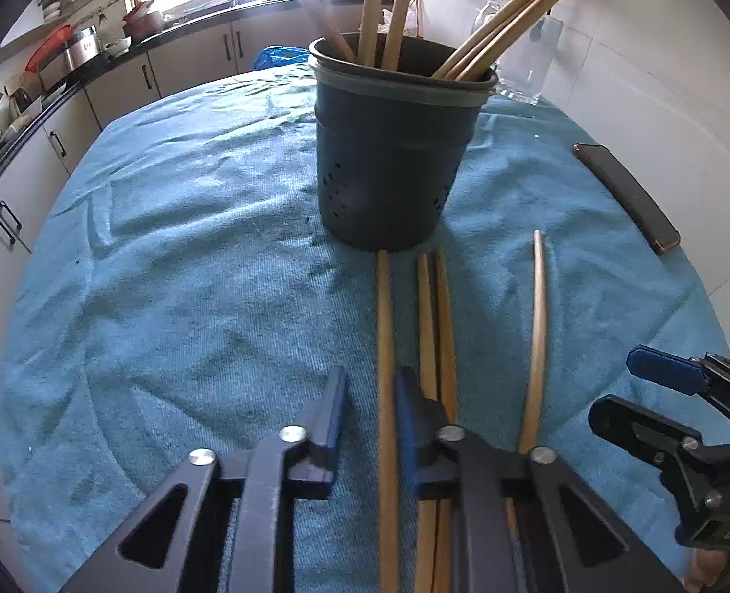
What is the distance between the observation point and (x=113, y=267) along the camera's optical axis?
0.15 meters

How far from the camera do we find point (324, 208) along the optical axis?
0.16 m

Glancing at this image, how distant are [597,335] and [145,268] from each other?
0.29m

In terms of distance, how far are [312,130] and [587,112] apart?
1.765 ft

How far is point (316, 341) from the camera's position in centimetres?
13.9

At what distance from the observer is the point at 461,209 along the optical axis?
0.622 ft

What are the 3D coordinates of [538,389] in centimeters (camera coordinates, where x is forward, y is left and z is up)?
(12.6, -8.5, -4.6)

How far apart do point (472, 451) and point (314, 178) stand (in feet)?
0.62

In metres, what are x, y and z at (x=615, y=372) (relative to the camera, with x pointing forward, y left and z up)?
(0.133, -0.153, -0.047)

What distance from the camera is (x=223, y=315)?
0.468 feet

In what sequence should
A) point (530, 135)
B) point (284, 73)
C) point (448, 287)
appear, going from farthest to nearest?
1. point (284, 73)
2. point (530, 135)
3. point (448, 287)

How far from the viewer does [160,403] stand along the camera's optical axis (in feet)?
0.38

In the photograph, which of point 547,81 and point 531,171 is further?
point 547,81

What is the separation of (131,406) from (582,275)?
285 millimetres

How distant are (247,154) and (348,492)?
0.24 meters

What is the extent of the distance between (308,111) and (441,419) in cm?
28.6

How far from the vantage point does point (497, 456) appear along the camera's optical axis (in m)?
0.07

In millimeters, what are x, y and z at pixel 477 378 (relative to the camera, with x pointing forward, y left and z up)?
(133, -53, -39)

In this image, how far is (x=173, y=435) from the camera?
10.9 cm

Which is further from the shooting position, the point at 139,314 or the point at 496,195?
the point at 496,195

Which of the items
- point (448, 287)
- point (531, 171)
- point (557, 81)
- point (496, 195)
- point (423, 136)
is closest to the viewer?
point (423, 136)

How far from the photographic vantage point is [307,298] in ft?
0.49

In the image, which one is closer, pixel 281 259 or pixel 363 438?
pixel 363 438
